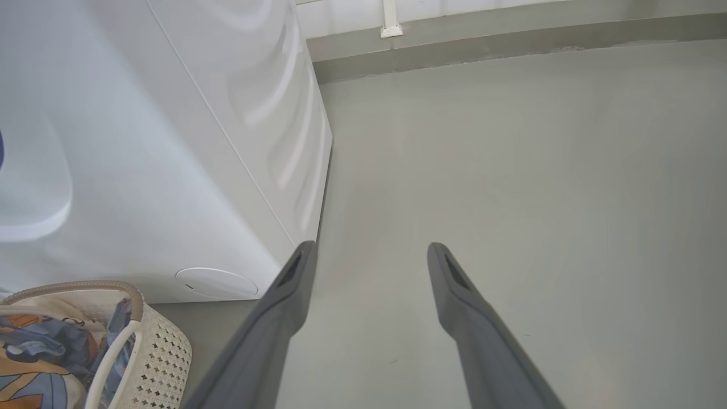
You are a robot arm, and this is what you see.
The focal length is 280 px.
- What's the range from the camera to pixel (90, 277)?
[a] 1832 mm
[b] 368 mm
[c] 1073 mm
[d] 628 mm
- b
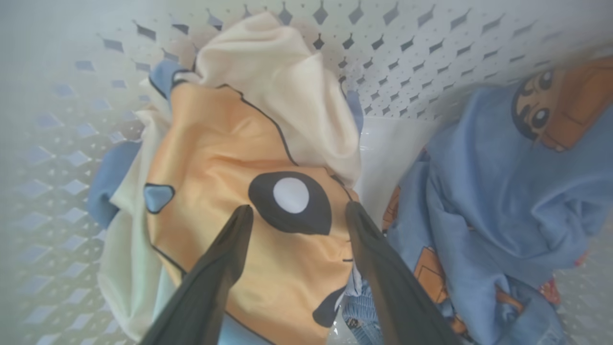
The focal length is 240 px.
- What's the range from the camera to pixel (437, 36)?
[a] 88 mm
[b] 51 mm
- a
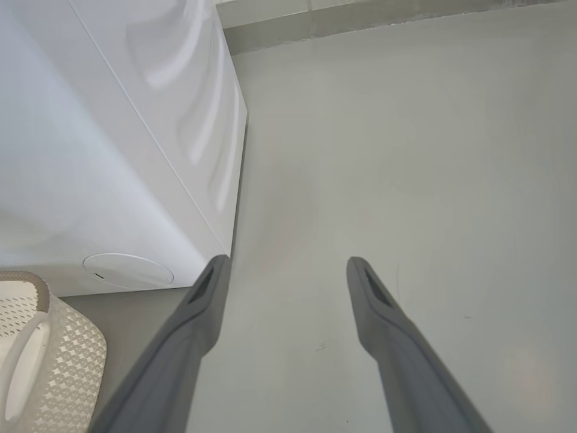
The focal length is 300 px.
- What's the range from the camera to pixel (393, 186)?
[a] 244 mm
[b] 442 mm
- b
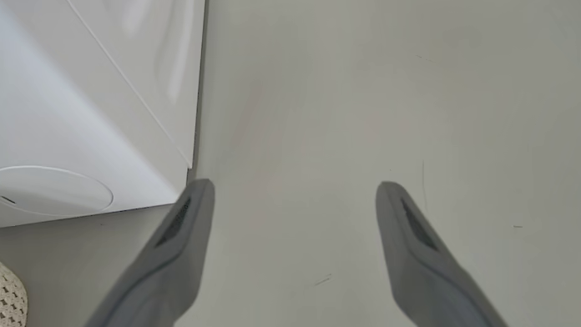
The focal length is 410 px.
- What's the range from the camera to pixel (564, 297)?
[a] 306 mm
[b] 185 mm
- a
